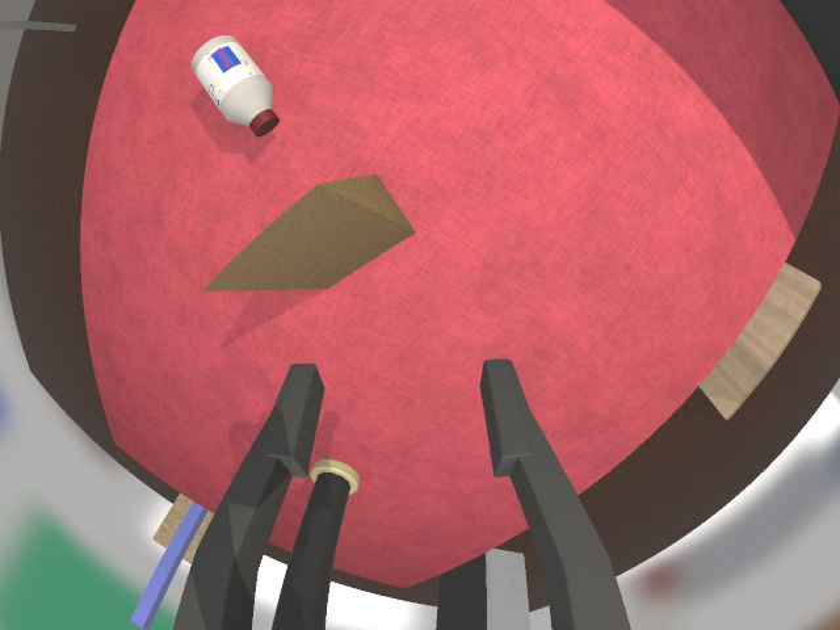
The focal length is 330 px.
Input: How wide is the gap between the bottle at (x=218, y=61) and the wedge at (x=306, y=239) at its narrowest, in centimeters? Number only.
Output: 10.9
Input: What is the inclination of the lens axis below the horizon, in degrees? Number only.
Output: 63
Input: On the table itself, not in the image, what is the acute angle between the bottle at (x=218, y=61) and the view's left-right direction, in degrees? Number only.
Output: 55
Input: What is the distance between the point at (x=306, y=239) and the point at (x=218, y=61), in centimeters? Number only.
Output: 23.1
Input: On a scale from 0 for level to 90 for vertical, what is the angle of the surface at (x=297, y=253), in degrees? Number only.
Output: 65
